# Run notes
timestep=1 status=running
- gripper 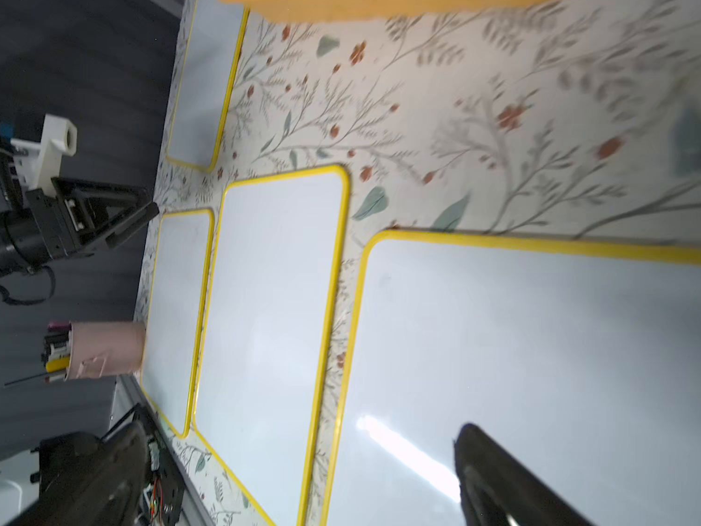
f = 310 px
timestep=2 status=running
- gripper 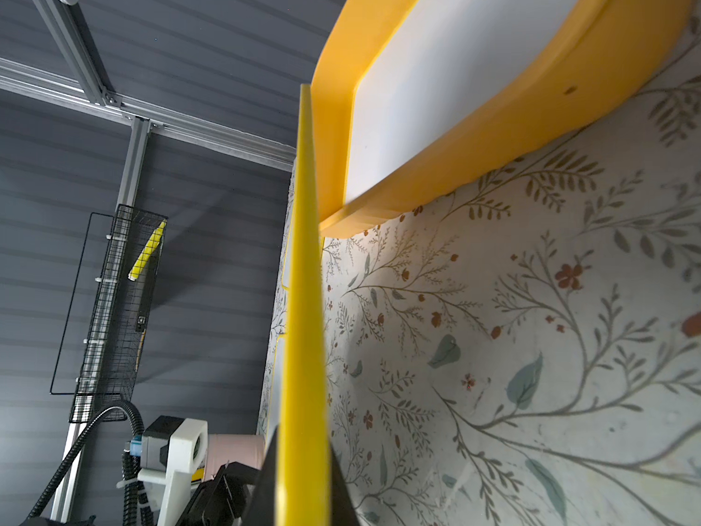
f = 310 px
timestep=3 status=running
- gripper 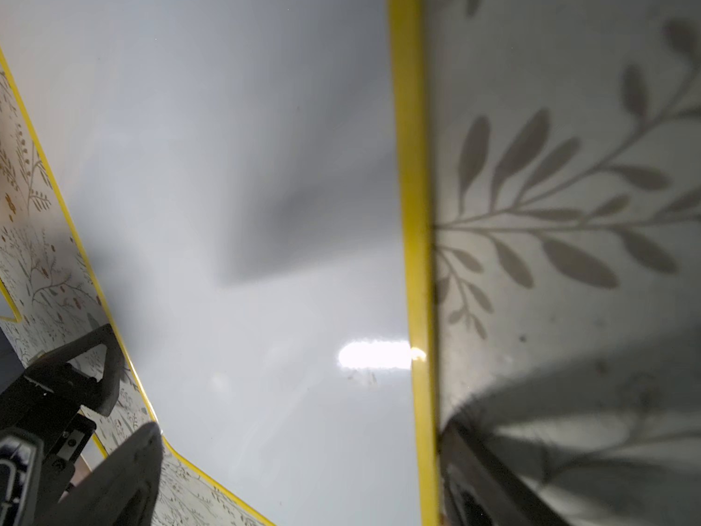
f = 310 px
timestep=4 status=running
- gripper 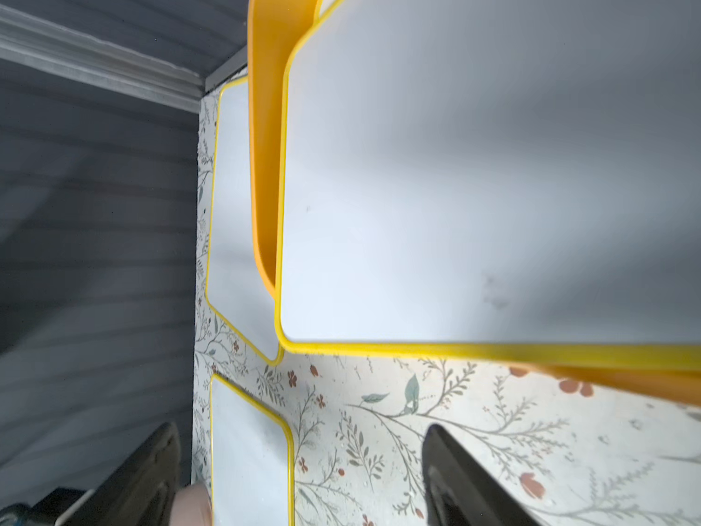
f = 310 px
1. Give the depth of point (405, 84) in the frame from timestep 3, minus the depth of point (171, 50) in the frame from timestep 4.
-324 mm
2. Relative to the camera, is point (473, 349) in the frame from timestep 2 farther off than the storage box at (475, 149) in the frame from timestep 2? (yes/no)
yes
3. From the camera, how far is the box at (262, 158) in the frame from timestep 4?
228 mm
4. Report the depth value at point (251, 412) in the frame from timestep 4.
379 mm
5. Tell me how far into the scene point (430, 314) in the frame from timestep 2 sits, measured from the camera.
268 mm
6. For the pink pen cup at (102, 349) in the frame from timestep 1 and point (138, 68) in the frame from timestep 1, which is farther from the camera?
point (138, 68) in the frame from timestep 1
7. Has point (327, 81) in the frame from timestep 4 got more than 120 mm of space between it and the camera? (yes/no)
yes
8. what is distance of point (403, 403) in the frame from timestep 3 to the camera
103 mm
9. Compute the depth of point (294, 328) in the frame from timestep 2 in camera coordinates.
70 mm
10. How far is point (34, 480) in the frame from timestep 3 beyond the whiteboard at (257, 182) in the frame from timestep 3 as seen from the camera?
30 mm
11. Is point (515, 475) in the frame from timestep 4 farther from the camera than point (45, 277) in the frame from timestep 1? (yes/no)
no
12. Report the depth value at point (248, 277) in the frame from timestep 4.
376 mm
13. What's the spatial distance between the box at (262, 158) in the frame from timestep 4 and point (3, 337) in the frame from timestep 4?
463 mm
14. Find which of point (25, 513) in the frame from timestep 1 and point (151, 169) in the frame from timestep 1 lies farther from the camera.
point (151, 169) in the frame from timestep 1
